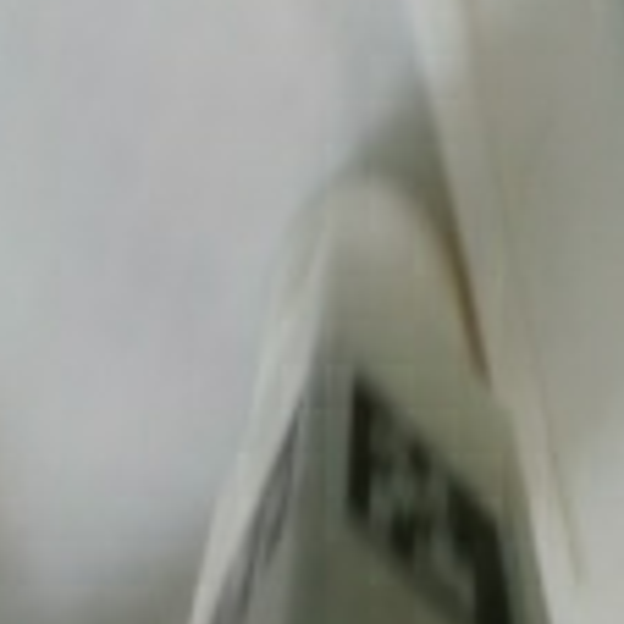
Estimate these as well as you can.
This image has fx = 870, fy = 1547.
Question: closest to cam between point (532, 19) and point (113, 554)?
Answer: point (532, 19)

Question: What's the spatial distance between point (361, 52) and point (256, 107)? I need it in centimeters. Number only.
Answer: 1.8

Question: Camera-to-point (532, 455) range? I need it in centimeters. Number only.
Answer: 12.6

